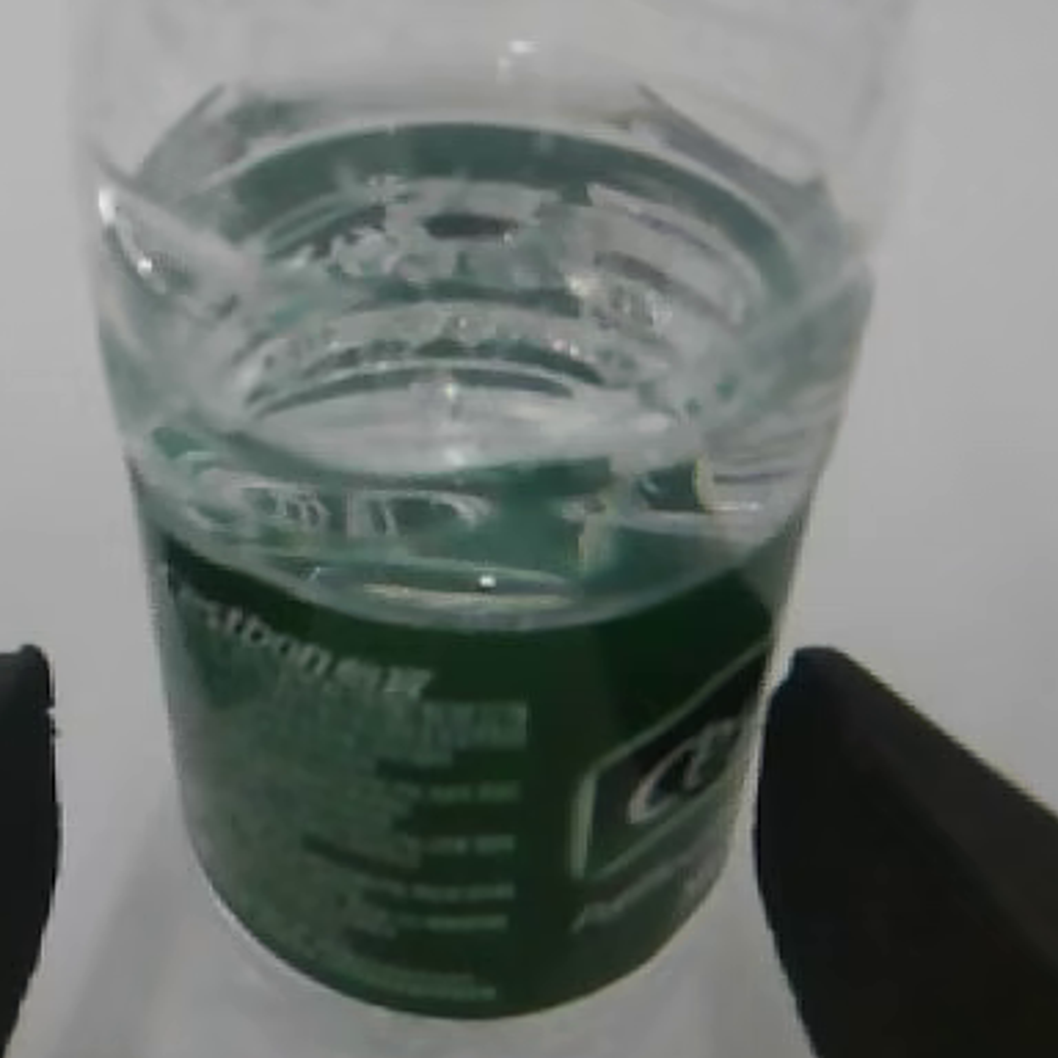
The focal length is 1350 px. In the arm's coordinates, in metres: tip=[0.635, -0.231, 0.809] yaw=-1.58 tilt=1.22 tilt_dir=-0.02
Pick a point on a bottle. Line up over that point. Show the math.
Bottle: pixel (483, 114)
Going straight down, the gripper lands at: (390, 963)
Gap right in the image ≈ 0.024 m
Gap up in the image ≈ 0.202 m
Image right, in the arm's axes = (cos(yaw), sin(yaw)) = (cos(-1.58), sin(-1.58)) = (-0.009, -1.000)
Image up, in the arm's axes = (-sin(yaw), cos(yaw)) = (1.000, -0.009)
Move = gap right · image right + gap up · image up = 0.024 · (-0.009, -1.000) + 0.202 · (1.000, -0.009) = (0.202, -0.026) m
Goal = tip + move = (0.635, -0.231) + (0.202, -0.026) = (0.837, -0.257) m
Distance to move = √(0.202² + (-0.026)²) = 0.204 m
Lined up already (within 0.02 m)? 0.204 ≥ 0.02, so no
